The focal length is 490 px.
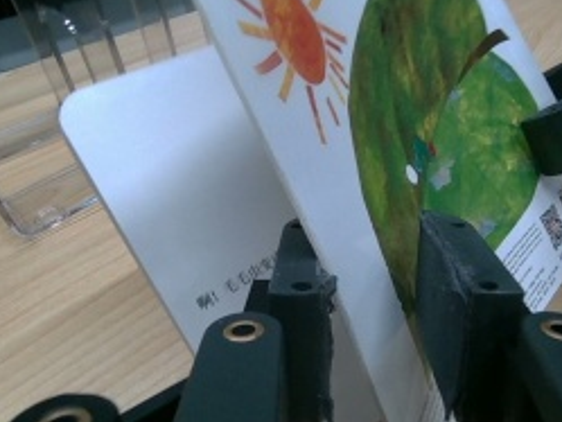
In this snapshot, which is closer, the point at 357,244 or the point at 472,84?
the point at 357,244

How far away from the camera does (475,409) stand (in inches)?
2.96

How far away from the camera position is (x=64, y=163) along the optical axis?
0.32 meters

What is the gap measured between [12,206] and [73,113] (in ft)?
0.57

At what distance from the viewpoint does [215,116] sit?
15.5cm

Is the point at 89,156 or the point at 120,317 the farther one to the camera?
the point at 120,317

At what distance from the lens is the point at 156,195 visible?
0.463ft

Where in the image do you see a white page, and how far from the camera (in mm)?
[174,206], 143 mm

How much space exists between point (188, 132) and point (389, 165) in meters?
0.06

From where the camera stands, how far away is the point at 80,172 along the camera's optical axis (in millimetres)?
310

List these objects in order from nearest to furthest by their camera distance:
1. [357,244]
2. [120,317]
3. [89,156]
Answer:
[357,244] → [89,156] → [120,317]

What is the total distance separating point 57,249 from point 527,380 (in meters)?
0.24

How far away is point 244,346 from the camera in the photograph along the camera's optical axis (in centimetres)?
6.6

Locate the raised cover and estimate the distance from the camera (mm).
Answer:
(434, 125), 143 mm

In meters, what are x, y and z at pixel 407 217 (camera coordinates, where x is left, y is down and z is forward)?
(-0.030, 0.002, 0.115)

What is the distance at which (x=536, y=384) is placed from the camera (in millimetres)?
60

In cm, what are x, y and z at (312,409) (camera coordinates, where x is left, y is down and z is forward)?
(-0.5, 3.2, 7.9)

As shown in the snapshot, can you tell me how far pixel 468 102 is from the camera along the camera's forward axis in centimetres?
16.2

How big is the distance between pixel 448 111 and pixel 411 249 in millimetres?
60
